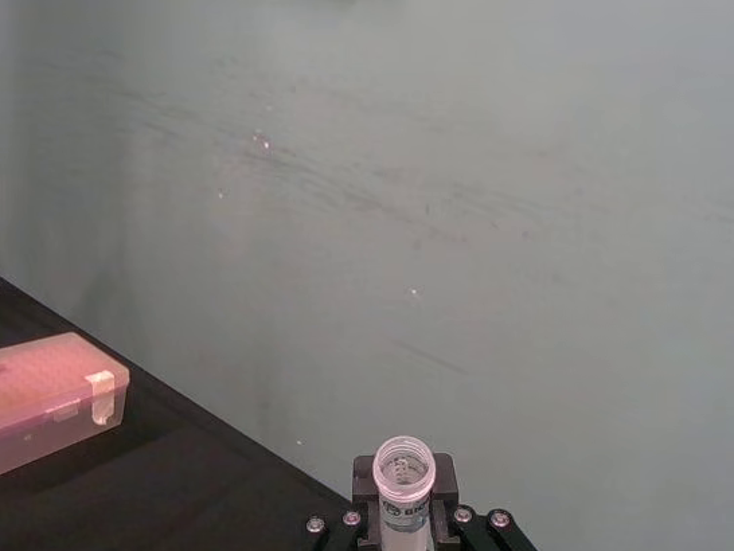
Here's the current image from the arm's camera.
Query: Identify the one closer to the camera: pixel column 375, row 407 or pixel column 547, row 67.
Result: Pixel column 547, row 67
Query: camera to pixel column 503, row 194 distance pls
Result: Roughly 68.2 cm
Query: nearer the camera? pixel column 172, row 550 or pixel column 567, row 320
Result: Pixel column 172, row 550
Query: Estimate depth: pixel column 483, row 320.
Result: Roughly 72.7 cm
